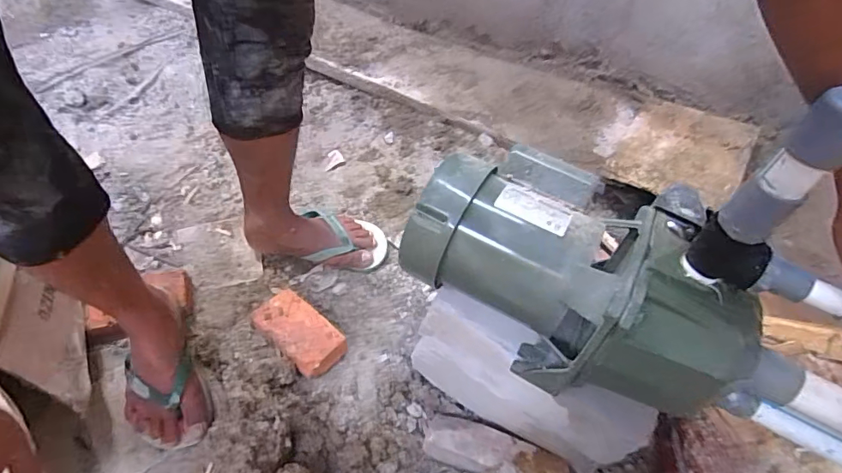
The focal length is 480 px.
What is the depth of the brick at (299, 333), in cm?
80.2
